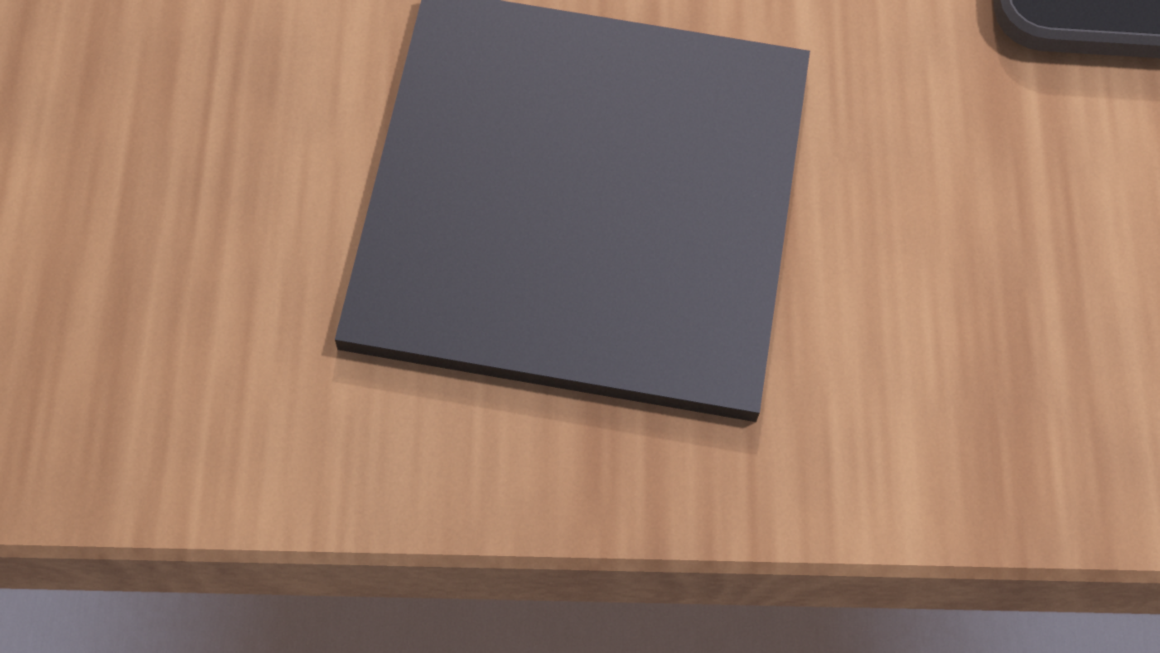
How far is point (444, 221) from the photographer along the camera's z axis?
1.167ft

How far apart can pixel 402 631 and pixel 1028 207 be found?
2.928ft

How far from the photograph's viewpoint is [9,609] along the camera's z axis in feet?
3.918

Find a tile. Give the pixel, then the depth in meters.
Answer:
(581,205), 0.358 meters

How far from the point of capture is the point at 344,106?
37.3 cm

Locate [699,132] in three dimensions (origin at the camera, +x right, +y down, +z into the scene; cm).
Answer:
(2.6, -4.2, 36.6)

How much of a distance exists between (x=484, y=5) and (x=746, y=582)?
0.141m

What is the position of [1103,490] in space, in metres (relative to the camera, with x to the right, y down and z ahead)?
(0.106, 0.033, 0.342)

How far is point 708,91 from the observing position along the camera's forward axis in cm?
37.1

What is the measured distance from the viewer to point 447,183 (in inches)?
14.15

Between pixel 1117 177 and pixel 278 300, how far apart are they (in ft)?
0.608

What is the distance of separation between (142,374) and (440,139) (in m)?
0.080

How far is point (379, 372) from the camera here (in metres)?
0.347

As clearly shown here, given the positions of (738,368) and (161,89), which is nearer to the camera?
(738,368)

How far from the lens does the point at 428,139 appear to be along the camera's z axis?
364 mm

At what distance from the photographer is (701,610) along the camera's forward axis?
120.8 centimetres

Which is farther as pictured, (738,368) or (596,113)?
(596,113)
